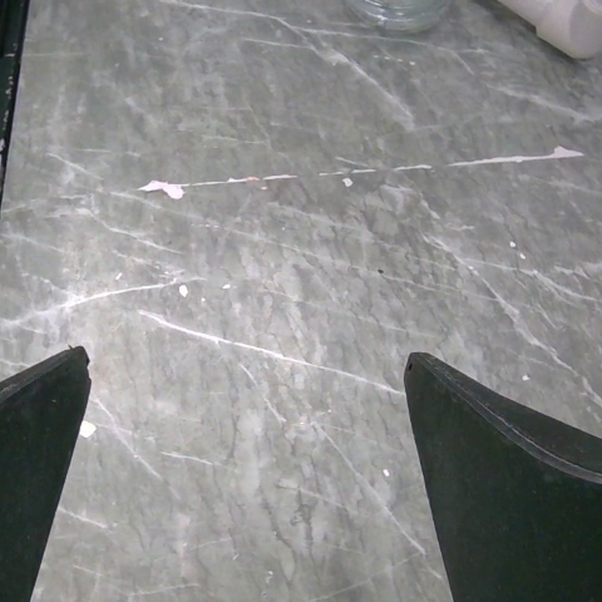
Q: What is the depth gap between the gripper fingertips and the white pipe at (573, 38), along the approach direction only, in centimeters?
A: 34.2cm
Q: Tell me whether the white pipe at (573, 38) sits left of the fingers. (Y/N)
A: N
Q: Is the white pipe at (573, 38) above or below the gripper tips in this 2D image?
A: above
